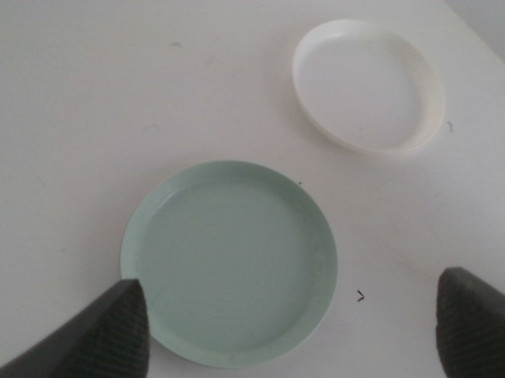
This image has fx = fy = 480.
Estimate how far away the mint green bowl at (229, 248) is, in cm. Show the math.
Actual span ≈ 20.0 cm
Opposite edges: (184, 170), (278, 355)
Span in the image = √((278 − 184)² + (355 − 170)²) = 208 px
Depth = focal length × actual span / span in the image = 480 × 20.0 / 208 = 46.2 cm
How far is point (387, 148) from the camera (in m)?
0.55
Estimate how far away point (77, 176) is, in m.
0.46
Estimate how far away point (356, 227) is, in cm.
49.6
